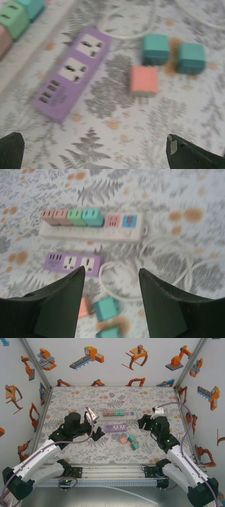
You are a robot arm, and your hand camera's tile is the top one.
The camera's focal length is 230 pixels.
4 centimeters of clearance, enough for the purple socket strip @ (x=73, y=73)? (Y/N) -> N
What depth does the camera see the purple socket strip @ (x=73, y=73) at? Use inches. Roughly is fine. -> Somewhere near 14 inches.
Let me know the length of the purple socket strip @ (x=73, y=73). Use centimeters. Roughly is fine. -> I'd put the purple socket strip @ (x=73, y=73) at 16 centimeters.
